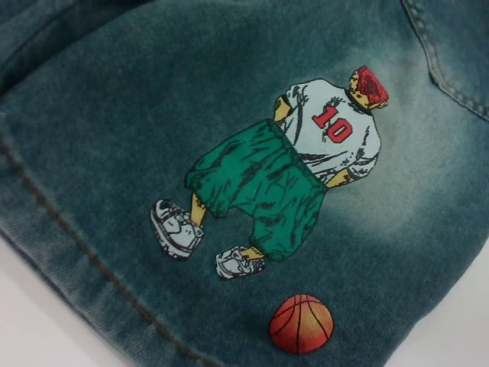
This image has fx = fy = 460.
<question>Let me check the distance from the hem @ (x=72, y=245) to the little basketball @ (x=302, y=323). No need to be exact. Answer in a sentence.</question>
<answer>I get 104 millimetres.</answer>
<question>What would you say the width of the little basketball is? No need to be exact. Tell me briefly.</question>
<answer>Somewhere near 29 millimetres.</answer>
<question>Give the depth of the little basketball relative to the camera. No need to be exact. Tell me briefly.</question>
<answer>Depth: 208 millimetres.</answer>
